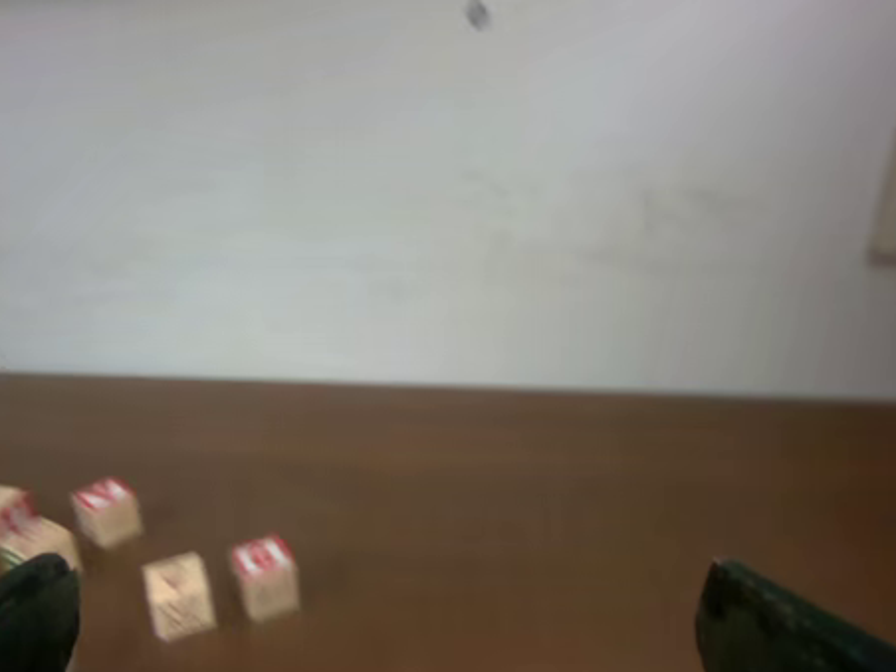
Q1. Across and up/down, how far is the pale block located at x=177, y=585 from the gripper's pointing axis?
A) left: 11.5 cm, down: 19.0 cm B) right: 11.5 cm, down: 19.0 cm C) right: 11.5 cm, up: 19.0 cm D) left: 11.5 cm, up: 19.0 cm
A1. A

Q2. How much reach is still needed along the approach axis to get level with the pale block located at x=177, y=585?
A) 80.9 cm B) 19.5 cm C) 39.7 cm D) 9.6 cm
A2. B

